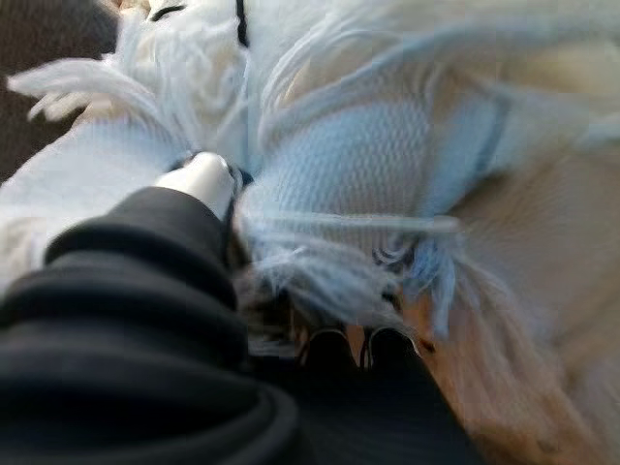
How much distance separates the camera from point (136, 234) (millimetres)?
From the viewpoint of this photo, point (136, 234) is 49 millimetres away.
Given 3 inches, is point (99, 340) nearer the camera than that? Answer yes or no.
Yes.
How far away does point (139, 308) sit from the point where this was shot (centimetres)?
Point (139, 308) is at a depth of 4.4 centimetres.
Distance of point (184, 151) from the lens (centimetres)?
Point (184, 151) has a depth from the camera of 10.2 centimetres.
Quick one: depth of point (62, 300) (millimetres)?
From the viewpoint of this photo, point (62, 300) is 42 millimetres away.
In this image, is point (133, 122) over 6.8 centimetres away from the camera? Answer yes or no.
Yes.
